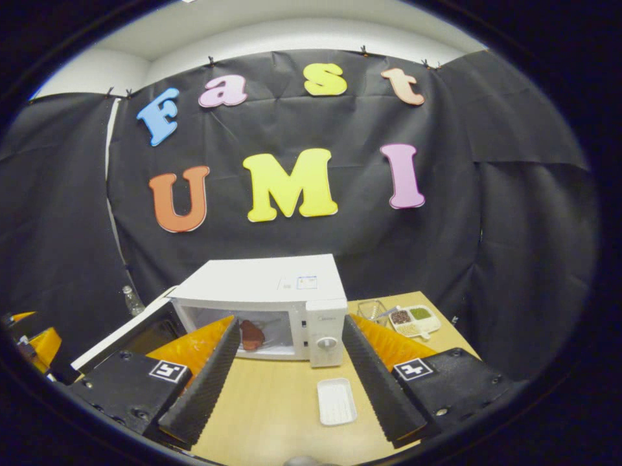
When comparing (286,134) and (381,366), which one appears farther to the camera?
(286,134)

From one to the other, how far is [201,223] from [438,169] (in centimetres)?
109.1

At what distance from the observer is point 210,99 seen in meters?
0.68

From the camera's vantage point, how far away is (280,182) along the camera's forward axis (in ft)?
2.67

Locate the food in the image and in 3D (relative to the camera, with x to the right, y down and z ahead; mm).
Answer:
(253, 334), at (-160, 338, 519)

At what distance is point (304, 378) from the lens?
412 millimetres

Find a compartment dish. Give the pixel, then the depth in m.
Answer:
(413, 319), 0.597 m

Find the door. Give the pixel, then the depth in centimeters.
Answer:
[131,336], 22.5 centimeters

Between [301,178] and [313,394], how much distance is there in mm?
829

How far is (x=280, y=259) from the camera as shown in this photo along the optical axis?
24.64 inches

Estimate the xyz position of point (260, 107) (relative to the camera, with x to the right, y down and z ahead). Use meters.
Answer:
(-0.194, -0.618, 0.722)

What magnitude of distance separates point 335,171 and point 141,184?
91.7 cm

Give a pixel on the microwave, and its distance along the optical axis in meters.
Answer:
[267,285], 0.450 meters

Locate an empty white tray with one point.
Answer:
(335, 401)

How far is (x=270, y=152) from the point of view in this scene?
2.582 feet

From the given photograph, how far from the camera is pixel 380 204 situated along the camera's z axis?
32.01 inches

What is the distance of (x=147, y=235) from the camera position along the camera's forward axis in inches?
30.30

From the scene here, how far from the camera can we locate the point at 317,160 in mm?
800

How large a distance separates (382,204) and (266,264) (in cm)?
53.6

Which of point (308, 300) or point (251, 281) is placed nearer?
point (308, 300)

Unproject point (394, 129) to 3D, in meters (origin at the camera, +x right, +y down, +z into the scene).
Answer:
(0.381, -0.512, 0.751)

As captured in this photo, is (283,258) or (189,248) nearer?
(283,258)
